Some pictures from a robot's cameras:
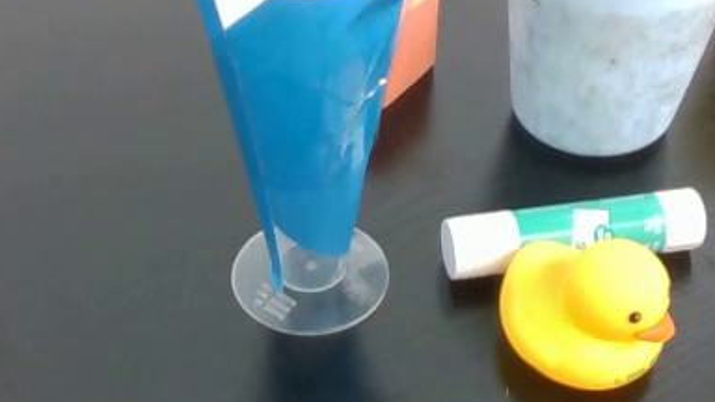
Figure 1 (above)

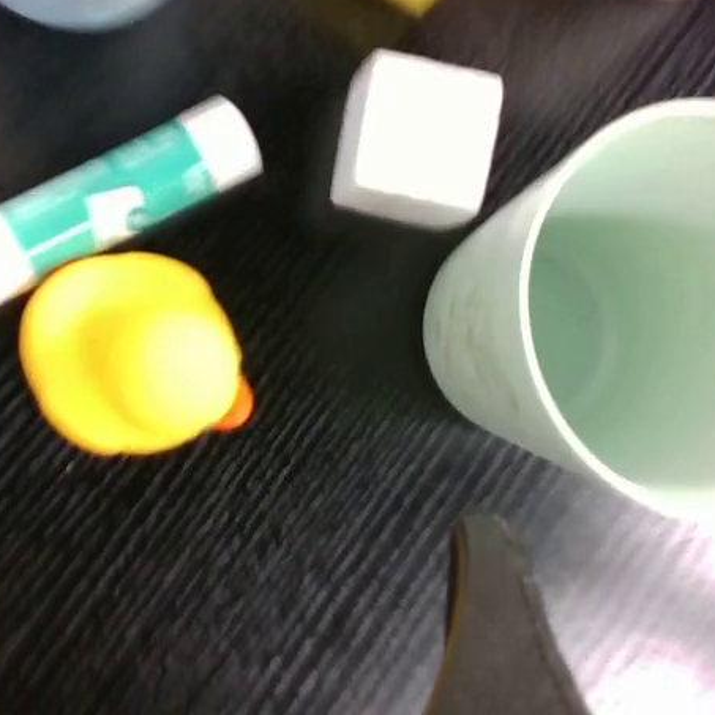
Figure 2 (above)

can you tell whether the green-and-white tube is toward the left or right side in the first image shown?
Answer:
Right.
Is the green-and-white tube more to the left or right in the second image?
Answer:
Left.
